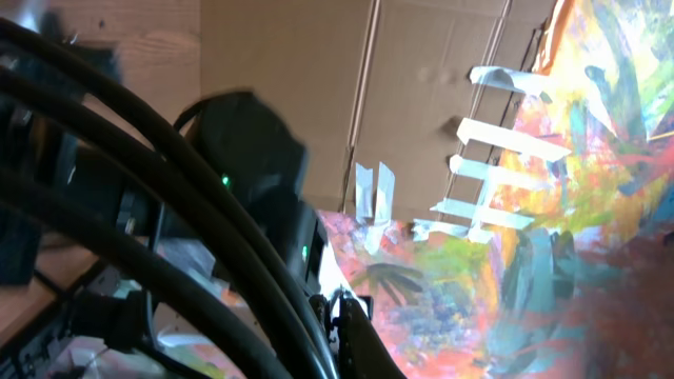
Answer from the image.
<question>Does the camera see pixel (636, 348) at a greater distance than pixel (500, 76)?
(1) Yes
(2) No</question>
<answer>(1) Yes</answer>
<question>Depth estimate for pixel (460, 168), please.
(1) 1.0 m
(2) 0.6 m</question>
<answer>(1) 1.0 m</answer>
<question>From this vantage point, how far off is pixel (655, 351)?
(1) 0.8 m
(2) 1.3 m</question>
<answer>(2) 1.3 m</answer>
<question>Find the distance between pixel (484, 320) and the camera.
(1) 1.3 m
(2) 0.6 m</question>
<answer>(1) 1.3 m</answer>
